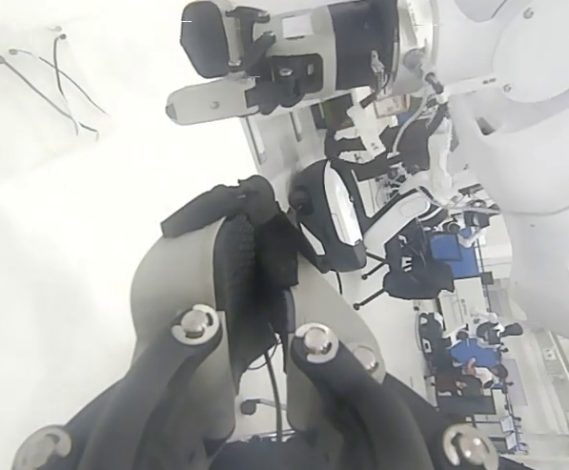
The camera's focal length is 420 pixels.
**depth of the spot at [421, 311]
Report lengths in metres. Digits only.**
5.350

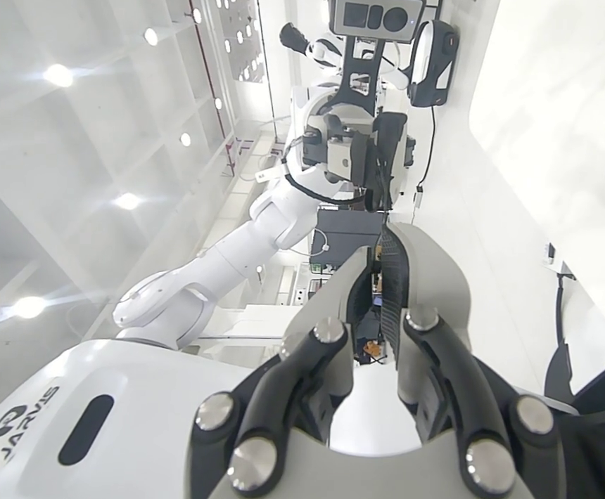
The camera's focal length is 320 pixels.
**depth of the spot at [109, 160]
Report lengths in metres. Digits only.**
5.651

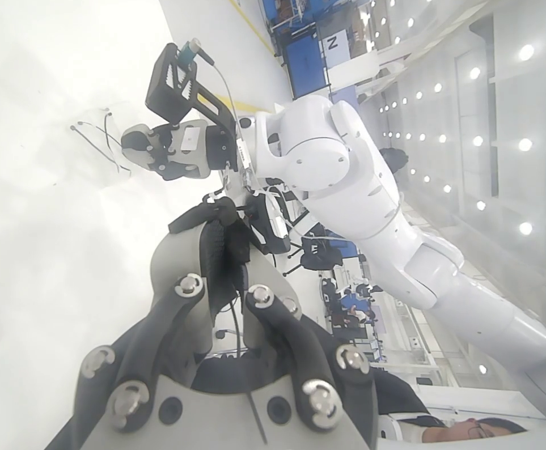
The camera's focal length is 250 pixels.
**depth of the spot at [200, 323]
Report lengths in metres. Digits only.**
0.089

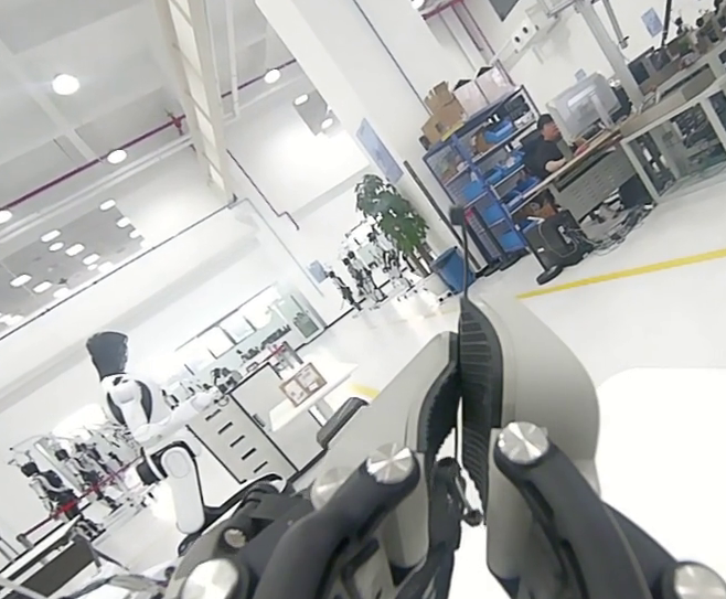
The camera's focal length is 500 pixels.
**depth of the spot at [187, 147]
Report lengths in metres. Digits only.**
7.575

